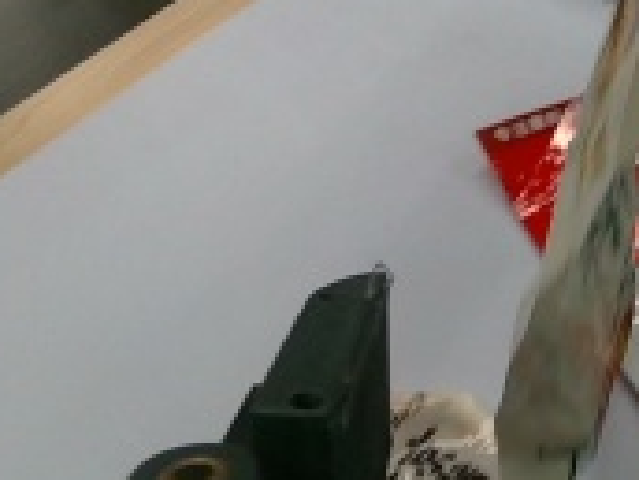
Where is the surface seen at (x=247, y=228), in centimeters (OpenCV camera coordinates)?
(-3.3, -0.5, 39.7)

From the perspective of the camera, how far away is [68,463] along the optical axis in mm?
326

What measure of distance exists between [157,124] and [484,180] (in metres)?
0.194

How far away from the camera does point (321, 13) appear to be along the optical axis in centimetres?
52.6

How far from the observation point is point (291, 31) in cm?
51.6

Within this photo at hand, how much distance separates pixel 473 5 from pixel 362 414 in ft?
1.477

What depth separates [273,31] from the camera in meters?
0.521

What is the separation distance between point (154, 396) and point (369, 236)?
0.381ft

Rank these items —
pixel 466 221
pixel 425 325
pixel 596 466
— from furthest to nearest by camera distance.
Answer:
pixel 466 221
pixel 425 325
pixel 596 466

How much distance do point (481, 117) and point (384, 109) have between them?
54 millimetres

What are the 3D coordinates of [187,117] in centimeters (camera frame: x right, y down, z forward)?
(-7.1, -6.8, 47.5)

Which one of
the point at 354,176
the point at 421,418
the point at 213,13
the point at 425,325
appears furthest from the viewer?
the point at 213,13

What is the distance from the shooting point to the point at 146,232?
0.412m

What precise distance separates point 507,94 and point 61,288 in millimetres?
241

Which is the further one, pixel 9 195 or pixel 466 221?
pixel 9 195

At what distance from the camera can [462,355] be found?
1.033 feet

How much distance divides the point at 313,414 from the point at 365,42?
1.437 ft

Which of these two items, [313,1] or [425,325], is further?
[313,1]

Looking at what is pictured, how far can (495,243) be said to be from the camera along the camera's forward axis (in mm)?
352

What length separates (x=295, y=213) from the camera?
0.397 metres

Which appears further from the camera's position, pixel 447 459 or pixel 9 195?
pixel 9 195

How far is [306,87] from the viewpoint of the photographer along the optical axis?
470 millimetres

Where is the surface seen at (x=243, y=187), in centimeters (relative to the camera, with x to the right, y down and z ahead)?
(-3.6, -2.6, 42.0)
